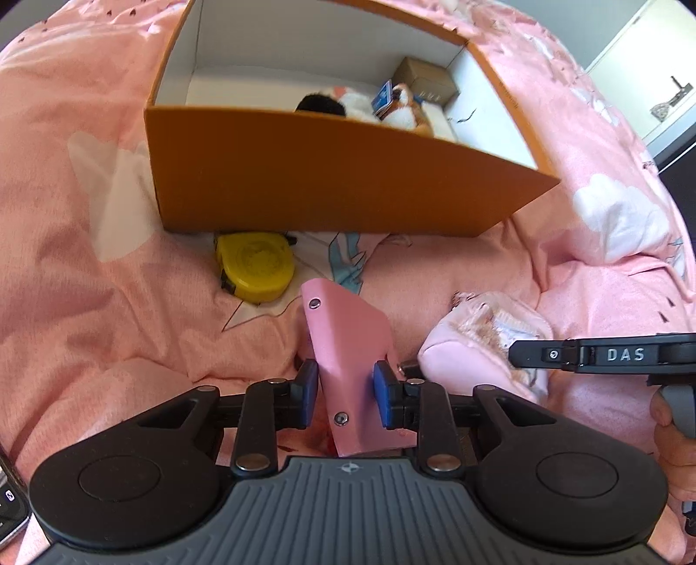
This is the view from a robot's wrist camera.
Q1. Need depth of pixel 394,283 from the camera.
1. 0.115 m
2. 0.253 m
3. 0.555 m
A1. 2.

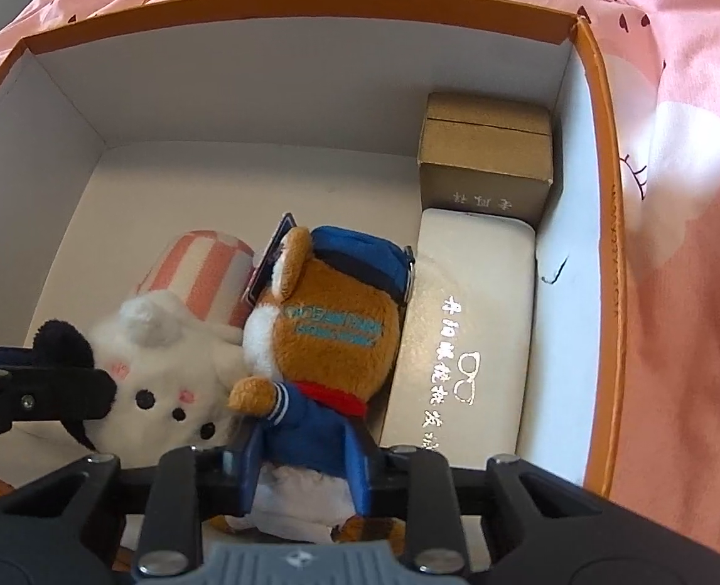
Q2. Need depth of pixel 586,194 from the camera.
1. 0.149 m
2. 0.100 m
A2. 1.

